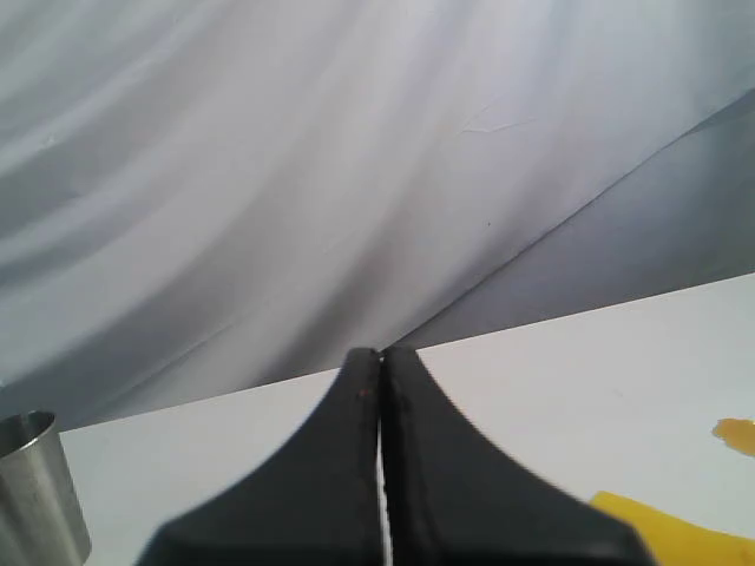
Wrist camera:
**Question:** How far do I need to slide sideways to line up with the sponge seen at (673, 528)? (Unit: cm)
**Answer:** 14.0 centimeters right

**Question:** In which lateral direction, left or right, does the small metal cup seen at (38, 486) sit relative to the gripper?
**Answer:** left

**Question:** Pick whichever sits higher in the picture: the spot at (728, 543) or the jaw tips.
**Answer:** the jaw tips

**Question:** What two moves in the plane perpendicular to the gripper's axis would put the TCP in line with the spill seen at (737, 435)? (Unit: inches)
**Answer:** 8.2 inches right; 5.7 inches down

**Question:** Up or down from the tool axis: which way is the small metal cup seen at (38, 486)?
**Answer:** down

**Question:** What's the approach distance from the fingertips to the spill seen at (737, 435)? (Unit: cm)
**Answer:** approximately 18.0 centimeters

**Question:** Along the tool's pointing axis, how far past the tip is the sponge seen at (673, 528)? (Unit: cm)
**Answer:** approximately 11.5 centimeters

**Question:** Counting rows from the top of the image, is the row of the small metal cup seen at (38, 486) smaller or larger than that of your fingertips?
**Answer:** larger

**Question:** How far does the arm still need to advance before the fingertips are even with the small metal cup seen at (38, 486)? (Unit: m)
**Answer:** approximately 0.159 meters

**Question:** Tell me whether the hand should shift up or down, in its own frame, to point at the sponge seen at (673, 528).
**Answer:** down

